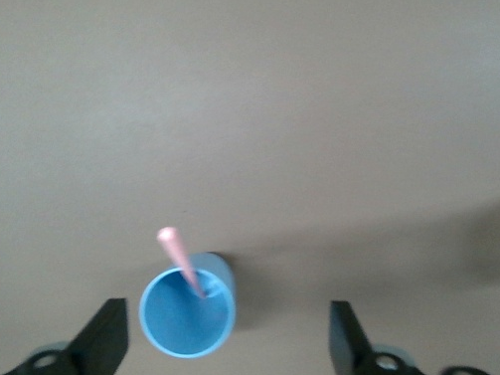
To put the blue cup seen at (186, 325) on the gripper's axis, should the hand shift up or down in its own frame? down
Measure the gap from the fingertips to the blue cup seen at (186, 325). about 23.1 centimeters
